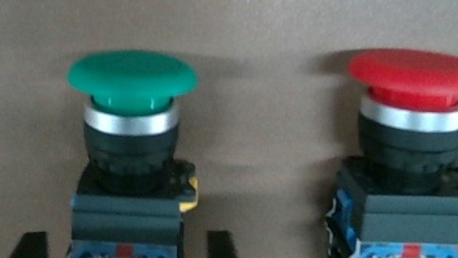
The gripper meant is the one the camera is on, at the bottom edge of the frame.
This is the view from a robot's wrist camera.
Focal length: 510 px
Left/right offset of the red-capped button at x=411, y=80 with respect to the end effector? 8.1 centimeters to the right.
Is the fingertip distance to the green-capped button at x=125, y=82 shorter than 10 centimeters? Yes.
